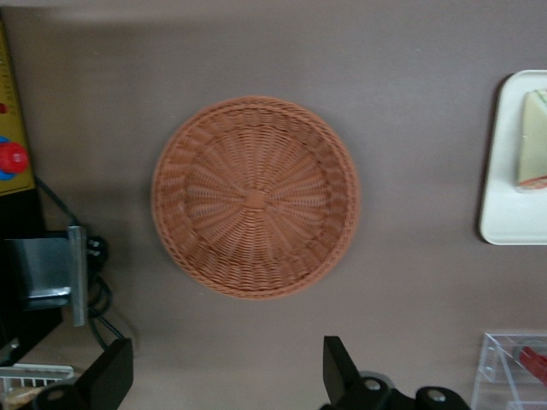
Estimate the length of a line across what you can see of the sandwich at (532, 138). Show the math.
Physical span ≈ 14.7 cm
Opposite edges: (532, 91), (532, 189)
Span in the image = 189 - 91 = 98 px
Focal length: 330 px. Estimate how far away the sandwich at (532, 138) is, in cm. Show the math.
Depth = focal length × physical span / span in the image = 330 × 14.7 / 98 = 49.5 cm
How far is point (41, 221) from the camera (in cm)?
52.0
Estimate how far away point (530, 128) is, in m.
0.499
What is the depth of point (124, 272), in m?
0.547
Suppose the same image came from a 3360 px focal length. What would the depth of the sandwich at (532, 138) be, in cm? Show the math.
Depth = focal length × physical span / span in the image = 3360 × 14.7 / 98 = 504.0 cm
